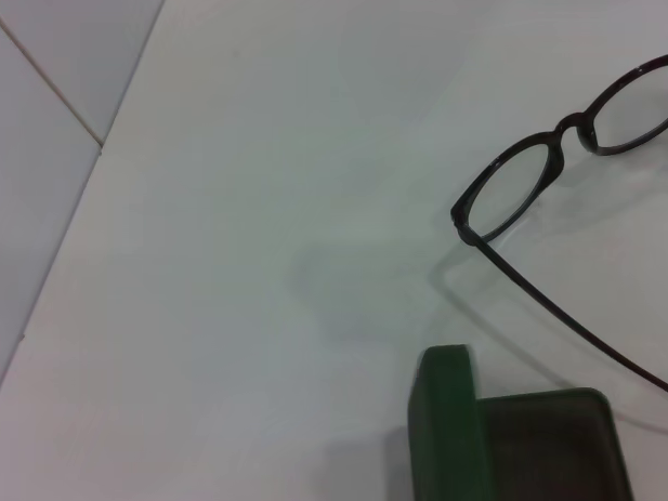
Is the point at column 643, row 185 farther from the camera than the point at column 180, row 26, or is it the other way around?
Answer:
The point at column 180, row 26.
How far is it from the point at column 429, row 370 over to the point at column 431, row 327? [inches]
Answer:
About 3.7 inches.
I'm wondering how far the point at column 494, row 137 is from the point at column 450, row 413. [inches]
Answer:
About 7.9 inches.
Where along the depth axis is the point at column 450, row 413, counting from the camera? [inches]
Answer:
About 8.6 inches.
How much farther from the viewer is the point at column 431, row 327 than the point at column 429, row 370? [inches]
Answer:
About 3.7 inches.
